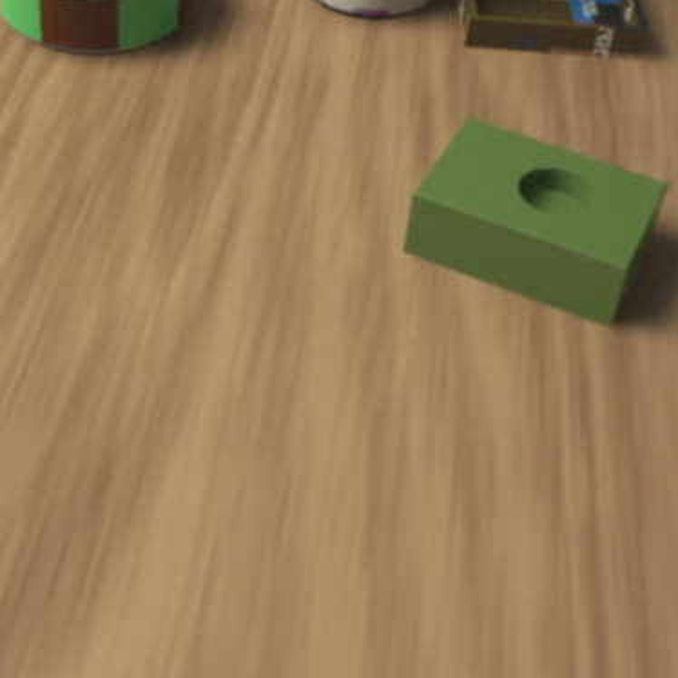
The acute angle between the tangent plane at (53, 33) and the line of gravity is 0°.
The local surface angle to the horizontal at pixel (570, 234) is 0°.
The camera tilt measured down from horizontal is 44°.
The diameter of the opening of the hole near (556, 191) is 2.8 cm.
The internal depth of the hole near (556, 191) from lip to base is 1.0 cm.
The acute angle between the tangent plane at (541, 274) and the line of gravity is 0°.
